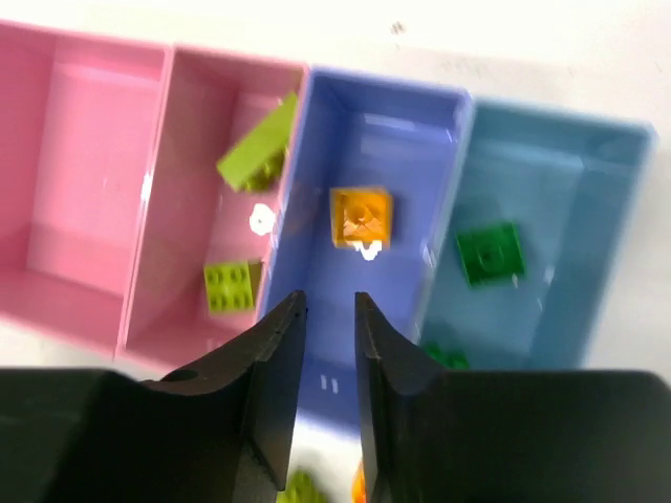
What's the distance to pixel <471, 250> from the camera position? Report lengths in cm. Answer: 22.7
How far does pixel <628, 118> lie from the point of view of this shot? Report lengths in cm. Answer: 22.7
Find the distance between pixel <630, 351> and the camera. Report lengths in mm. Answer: 234
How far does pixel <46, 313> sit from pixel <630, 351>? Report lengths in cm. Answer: 34.5
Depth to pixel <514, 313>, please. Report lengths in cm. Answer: 24.2
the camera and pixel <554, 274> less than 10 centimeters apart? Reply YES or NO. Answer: NO
